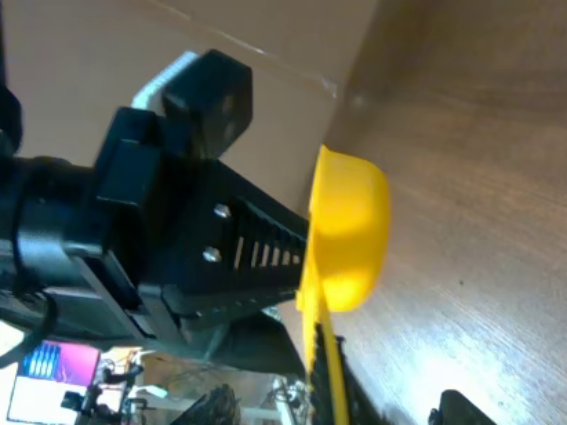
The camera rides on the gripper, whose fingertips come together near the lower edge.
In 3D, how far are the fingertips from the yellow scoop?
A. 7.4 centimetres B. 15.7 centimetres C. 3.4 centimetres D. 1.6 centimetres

A

